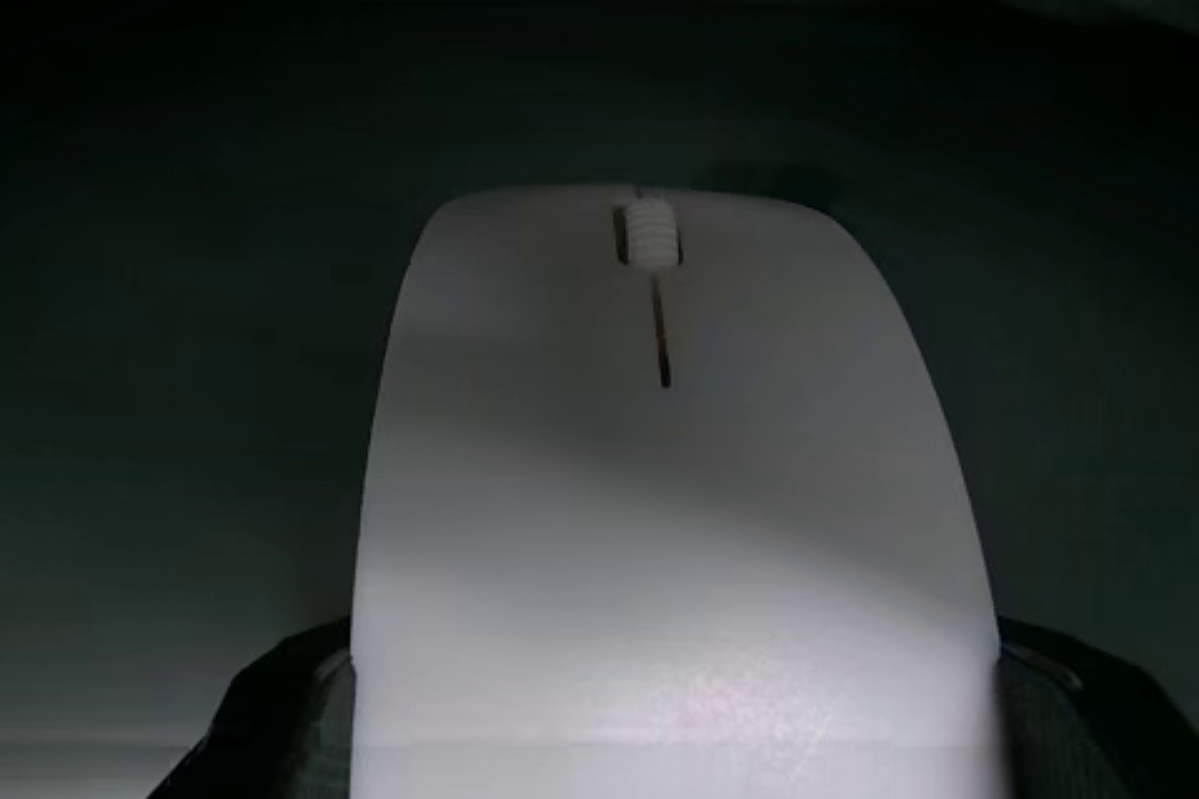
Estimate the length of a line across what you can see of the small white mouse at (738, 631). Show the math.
Physical span ≈ 5.3 cm
Endpoints: (354, 631), (994, 631)
Span in pixels = 994 - 354 = 640 px
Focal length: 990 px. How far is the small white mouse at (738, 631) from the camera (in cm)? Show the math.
Depth = focal length · physical span / span in pixels = 990 · 5.3 / 640 = 8.2 cm
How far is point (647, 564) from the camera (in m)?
0.084
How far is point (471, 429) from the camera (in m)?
0.091
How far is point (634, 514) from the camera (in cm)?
8.6
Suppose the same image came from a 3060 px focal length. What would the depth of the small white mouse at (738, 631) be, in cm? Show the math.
Depth = focal length · physical span / span in pixels = 3060 · 5.3 / 640 = 25.3 cm
